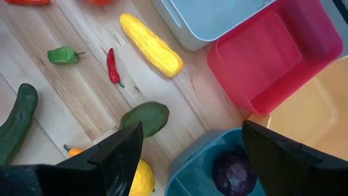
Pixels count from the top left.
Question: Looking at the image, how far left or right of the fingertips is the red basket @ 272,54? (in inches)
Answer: 6.5 in to the right.

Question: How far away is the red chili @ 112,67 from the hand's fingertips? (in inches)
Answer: 8.0 in.

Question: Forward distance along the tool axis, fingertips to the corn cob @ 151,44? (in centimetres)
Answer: 16.9 cm.

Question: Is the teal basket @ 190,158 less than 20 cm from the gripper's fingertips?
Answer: Yes.

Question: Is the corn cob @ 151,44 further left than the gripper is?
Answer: Yes.

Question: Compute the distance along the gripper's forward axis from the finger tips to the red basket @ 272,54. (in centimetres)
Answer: 23.4 cm.

